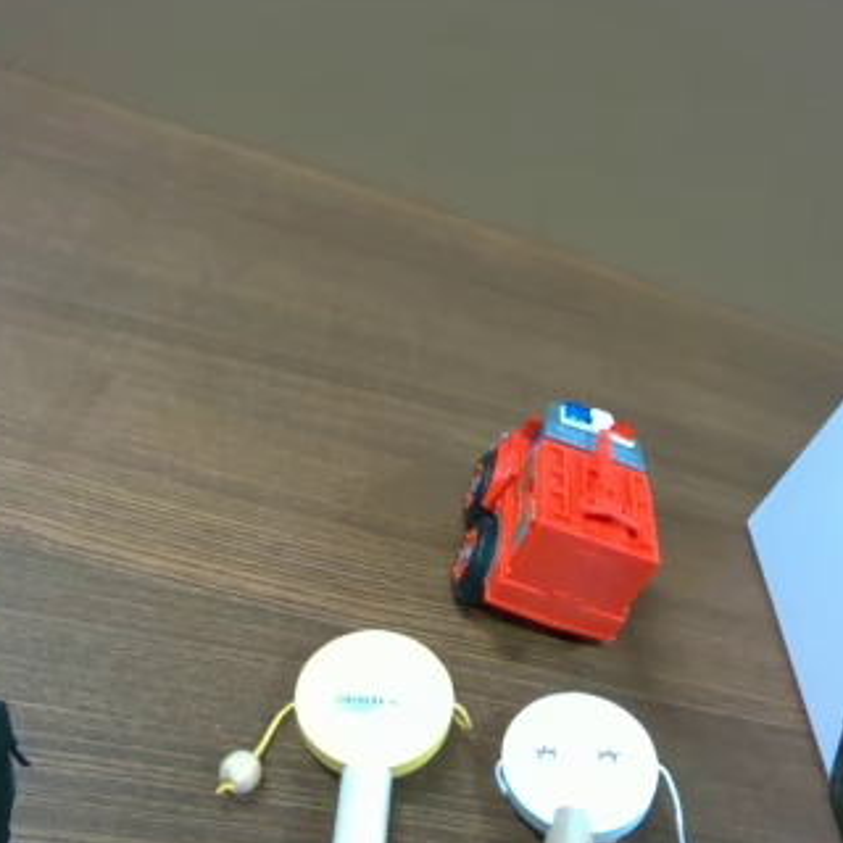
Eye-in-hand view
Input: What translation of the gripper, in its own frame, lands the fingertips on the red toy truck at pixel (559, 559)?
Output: 4 cm right, 9 cm down, 17 cm forward
